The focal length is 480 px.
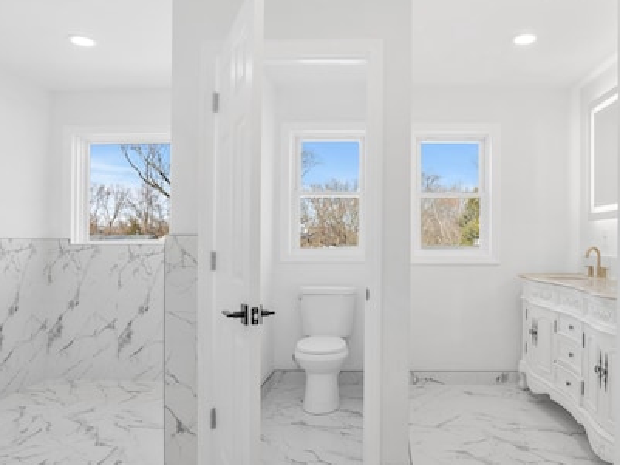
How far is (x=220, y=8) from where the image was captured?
2.44 m

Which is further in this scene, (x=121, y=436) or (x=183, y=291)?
(x=121, y=436)

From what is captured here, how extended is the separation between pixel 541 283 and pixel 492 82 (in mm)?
1665

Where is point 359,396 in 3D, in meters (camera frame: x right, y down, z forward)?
(0.39, 1.27, 3.69)

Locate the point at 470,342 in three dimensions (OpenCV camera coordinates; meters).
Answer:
(1.33, 0.91, 3.83)

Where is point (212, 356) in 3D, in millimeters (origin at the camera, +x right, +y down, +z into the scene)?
(-453, 596, 2398)

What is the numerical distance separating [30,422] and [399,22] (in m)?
3.28

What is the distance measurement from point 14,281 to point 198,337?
7.38ft

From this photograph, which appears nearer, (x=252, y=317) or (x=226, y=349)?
(x=252, y=317)

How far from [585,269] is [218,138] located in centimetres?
292

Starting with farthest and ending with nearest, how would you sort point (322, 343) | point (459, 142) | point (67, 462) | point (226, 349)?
point (459, 142), point (322, 343), point (67, 462), point (226, 349)

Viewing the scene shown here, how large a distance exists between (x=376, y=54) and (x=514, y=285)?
2407 mm

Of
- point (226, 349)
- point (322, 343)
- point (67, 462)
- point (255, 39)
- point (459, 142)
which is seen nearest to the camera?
point (255, 39)

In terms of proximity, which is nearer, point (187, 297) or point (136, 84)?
point (187, 297)

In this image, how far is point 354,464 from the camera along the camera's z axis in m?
2.49

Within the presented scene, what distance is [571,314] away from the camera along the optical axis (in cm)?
270

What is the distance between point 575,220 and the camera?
3.68m

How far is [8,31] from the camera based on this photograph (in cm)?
328

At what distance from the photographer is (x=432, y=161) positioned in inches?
160

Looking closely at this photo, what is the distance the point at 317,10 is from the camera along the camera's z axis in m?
2.38

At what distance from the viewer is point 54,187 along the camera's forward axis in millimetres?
4391

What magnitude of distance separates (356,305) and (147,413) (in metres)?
1.66

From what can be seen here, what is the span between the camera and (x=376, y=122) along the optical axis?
2.27 m
